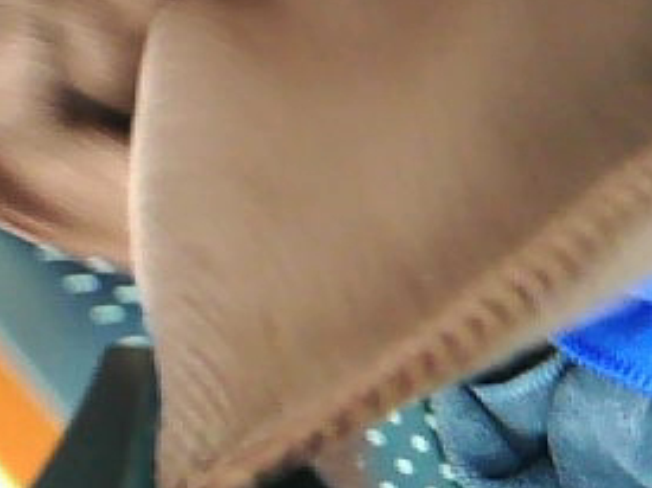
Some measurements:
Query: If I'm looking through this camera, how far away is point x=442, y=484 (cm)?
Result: Point x=442, y=484 is at a depth of 34.1 centimetres.
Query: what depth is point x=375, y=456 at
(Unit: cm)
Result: The estimated depth of point x=375, y=456 from the camera is 33.6 centimetres.
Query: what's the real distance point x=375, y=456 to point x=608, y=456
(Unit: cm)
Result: Taking depth into account, point x=375, y=456 and point x=608, y=456 are 6.0 centimetres apart.
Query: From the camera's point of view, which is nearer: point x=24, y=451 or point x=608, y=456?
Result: Looking at point x=24, y=451 and point x=608, y=456, what sits nearer the lens is point x=24, y=451.
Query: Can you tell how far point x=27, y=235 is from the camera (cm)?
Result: The range from the camera to point x=27, y=235 is 29.4 centimetres.
